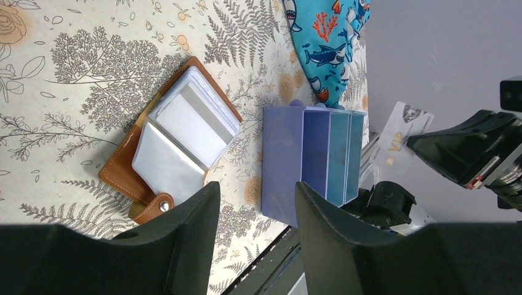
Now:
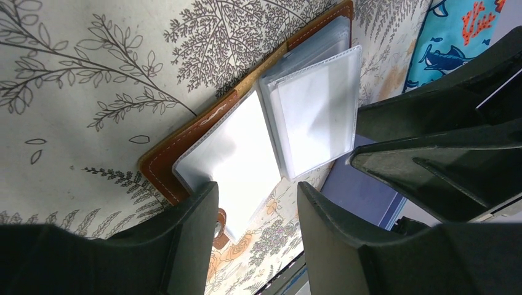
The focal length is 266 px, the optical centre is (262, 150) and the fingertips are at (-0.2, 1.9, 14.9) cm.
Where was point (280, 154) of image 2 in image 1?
[192, 155]
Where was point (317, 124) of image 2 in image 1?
[204, 129]
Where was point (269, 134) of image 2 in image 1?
[175, 145]
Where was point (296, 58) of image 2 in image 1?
[165, 98]
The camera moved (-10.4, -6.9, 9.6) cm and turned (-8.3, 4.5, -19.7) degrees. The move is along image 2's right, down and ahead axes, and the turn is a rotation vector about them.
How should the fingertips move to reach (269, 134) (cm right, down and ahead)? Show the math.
Same point in image 1: (175, 145)
Lens distortion: small
With the camera's turn undone = (175, 145) rotated by (8.3, -4.5, 19.7) degrees = (163, 72)
Disparity in x = 163 - 269 = -106 px
Pixels from centre = 163 - 262 = -99 px
Depth = (focal length × move right - pixels from centre × move ahead) / disparity = (266 × (-10.4) - (-99) × 9.6) / (-106) = (-2766.4 - (-950.4)) / (-106) = -1816 / (-106) = 17.1 cm
Right of the camera = (x - centre x) × depth / focal length = (269 - 262) × 17.1 / 266 = 0.5 cm
Down from the camera = (y - centre y) × depth / focal length = (134 - 150) × 17.1 / 266 = -1.0 cm
From the fingertips = (right, down, depth) - fingertips = (0.5, -1.0, 17.1) - (-0.2, 1.9, 14.9) = (0.7, -2.9, 2.2) cm
If I closed now, would that point be between the fingertips? no
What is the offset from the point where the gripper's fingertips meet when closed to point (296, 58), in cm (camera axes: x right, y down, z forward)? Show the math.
Same point in image 1: (165, 98)
Lens distortion: small
With the camera's turn undone = (165, 98) rotated by (8.3, -4.5, 19.7) degrees = (168, 19)
Disparity in x = 168 - 296 = -128 px
Pixels from centre = 168 - 262 = -94 px
Depth = (focal length × move right - pixels from centre × move ahead) / disparity = (266 × (-10.4) - (-94) × 9.6) / (-128) = (-2766.4 - (-902.4)) / (-128) = -1864 / (-128) = 14.6 cm
Right of the camera = (x - centre x) × depth / focal length = (296 - 262) × 14.6 / 266 = 1.9 cm
Down from the camera = (y - centre y) × depth / focal length = (58 - 150) × 14.6 / 266 = -5.0 cm
From the fingertips = (right, down, depth) - fingertips = (1.9, -5.0, 14.6) - (-0.2, 1.9, 14.9) = (2.1, -6.9, -0.3) cm
If I closed now, would that point be between the fingertips? no
